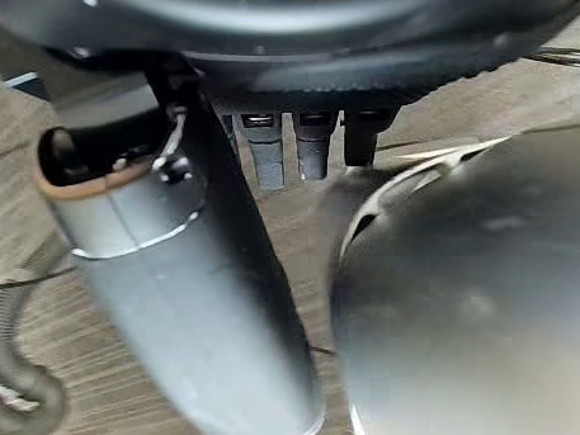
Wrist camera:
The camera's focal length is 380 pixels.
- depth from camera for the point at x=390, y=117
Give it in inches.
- I'd estimate 4.4 in.
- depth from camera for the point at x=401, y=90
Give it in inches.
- I'd estimate 2.8 in.
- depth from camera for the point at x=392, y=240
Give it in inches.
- I'd estimate 5.3 in.
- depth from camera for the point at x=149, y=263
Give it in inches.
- I'd estimate 2.4 in.
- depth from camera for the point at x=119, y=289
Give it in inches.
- I'd estimate 2.5 in.
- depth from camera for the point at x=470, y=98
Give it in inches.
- I'd estimate 23.5 in.
